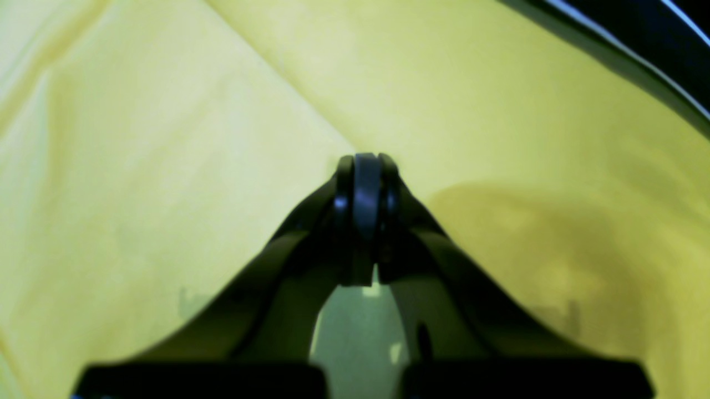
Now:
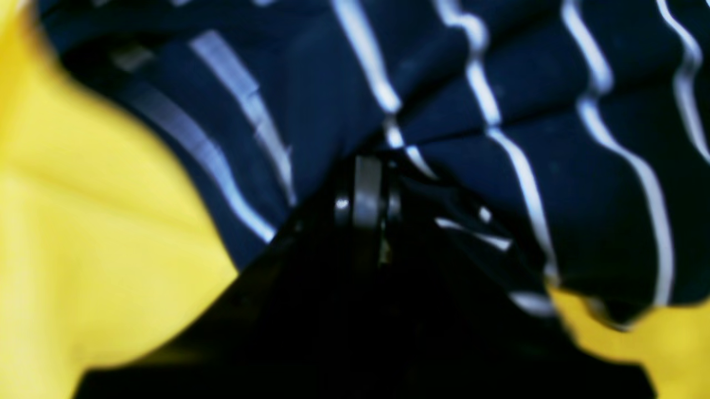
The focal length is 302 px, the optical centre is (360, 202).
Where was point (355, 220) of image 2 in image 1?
moved
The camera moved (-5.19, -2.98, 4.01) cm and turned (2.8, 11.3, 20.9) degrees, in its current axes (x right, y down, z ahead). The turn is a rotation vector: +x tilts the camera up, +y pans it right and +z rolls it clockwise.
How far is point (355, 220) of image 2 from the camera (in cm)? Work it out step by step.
Match in image 1: it moved, so can't triangulate
Estimated depth ≈ 9.8 cm
